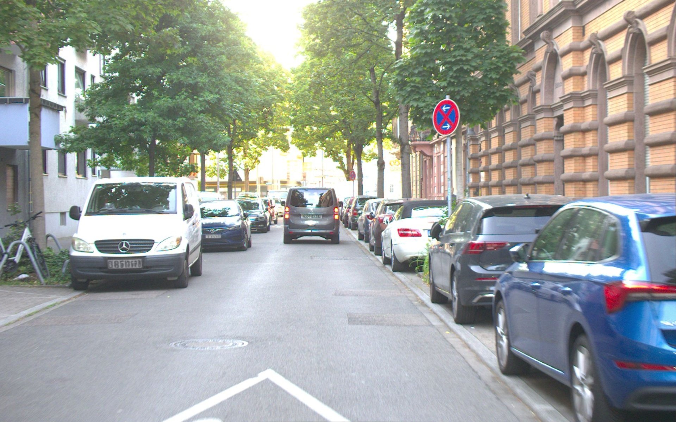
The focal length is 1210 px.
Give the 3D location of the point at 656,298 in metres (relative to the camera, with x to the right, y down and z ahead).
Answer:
(1.79, 0.51, 6.75)

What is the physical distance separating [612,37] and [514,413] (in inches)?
755

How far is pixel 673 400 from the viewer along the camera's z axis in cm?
644

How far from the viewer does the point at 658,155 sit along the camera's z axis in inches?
951

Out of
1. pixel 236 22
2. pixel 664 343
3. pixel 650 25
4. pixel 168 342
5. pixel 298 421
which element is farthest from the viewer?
pixel 236 22

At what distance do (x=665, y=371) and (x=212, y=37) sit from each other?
96.7 feet

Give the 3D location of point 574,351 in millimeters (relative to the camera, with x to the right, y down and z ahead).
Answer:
(1490, 896, 7525)

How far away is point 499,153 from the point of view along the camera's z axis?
148 feet

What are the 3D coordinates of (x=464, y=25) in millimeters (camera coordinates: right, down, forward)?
(2145, -2987, 20045)

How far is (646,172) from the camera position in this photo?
24.3 meters

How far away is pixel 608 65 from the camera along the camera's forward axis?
2739 centimetres

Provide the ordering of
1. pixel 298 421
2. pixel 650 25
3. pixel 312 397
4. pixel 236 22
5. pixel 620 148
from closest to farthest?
pixel 298 421 → pixel 312 397 → pixel 650 25 → pixel 620 148 → pixel 236 22

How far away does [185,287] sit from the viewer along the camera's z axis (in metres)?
19.7

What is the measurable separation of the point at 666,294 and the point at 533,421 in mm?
1870

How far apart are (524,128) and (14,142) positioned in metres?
16.1

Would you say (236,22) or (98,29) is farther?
(236,22)

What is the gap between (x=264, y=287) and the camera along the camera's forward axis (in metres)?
19.5

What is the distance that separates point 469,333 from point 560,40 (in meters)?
18.9

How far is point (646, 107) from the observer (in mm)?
24334

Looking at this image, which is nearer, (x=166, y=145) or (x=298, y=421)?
(x=298, y=421)

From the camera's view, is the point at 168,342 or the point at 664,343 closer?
the point at 664,343

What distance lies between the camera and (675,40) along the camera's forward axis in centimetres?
2175

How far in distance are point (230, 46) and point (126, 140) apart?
419 centimetres
